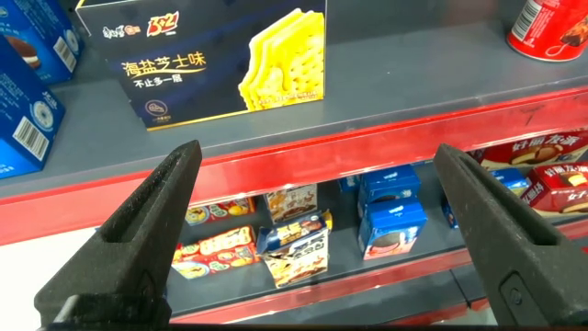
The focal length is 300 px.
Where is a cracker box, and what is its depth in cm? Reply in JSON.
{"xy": [220, 64], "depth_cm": 22.3}
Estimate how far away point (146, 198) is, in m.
0.093
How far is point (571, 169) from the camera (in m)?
0.564
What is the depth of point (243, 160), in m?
0.241
